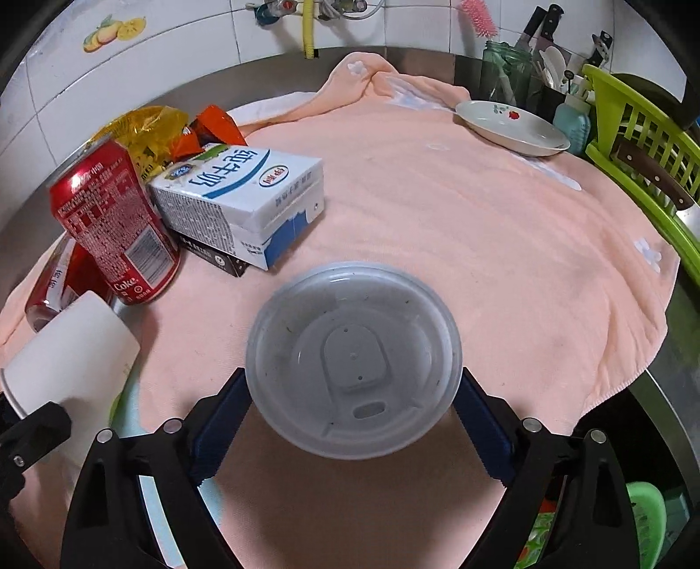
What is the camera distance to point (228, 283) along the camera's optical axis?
161 mm

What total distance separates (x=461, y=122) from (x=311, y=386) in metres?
0.394

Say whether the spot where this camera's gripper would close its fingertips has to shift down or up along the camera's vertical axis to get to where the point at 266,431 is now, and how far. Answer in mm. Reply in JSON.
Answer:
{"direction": "down", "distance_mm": 25}

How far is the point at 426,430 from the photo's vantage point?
92 millimetres

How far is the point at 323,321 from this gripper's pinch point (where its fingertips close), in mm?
29

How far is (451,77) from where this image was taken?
0.335 meters

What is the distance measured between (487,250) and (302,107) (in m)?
0.334

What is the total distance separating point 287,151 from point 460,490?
0.332 m

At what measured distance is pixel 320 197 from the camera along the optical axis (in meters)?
0.163

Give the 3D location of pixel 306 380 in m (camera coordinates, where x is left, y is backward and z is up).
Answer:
(0.019, -0.115, -0.037)

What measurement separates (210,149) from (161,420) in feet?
0.602

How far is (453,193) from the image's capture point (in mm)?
202

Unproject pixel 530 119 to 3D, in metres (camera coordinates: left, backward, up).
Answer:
(-0.309, -0.304, 0.305)

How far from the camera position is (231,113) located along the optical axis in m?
0.287

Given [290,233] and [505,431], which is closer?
[505,431]

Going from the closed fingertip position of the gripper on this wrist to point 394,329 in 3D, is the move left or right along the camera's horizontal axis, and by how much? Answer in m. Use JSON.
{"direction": "right", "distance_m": 0.020}

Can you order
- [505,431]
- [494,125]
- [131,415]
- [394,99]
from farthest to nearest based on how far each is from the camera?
[394,99] → [494,125] → [131,415] → [505,431]

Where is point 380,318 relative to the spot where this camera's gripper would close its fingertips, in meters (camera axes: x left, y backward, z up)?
(-0.014, 0.000, 0.027)

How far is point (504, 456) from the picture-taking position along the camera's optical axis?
0.062m

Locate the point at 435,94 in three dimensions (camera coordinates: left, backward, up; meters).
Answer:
(-0.151, -0.354, 0.356)

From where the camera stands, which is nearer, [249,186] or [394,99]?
[249,186]

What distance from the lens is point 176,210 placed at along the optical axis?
13.8cm

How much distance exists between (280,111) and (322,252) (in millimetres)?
286

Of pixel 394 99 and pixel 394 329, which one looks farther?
pixel 394 99

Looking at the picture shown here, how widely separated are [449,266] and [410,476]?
0.393ft

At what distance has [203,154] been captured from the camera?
0.152m

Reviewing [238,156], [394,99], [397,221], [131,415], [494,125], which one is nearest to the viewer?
[131,415]
